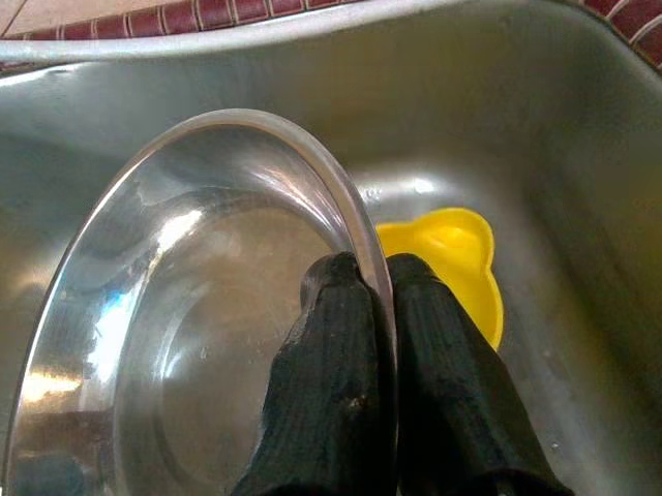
How far away does the yellow cup at [455, 259] sit from the point where this was shot? Reply in plain English.
The yellow cup at [455, 259] lies at roughly 24.1 centimetres from the camera.
How far away does pixel [442, 44] sit from the point where this was shot? Reply in plain English.
Pixel [442, 44] lies at roughly 21.8 centimetres from the camera.
How far away does pixel [73, 160] sit from the point where this was shot? Reply in plain English.
Pixel [73, 160] lies at roughly 25.3 centimetres from the camera.
How far away does pixel [339, 192] sit from the point where this was shot? Reply in plain English.
Pixel [339, 192] lies at roughly 9.1 centimetres from the camera.
How far away does pixel [531, 385] sit from the point where this was shot? Reply in plain English.
Pixel [531, 385] lies at roughly 22.9 centimetres from the camera.
How far away does pixel [26, 190] sit from the point where this was shot? Reply in plain English.
Pixel [26, 190] lies at roughly 25.8 centimetres from the camera.
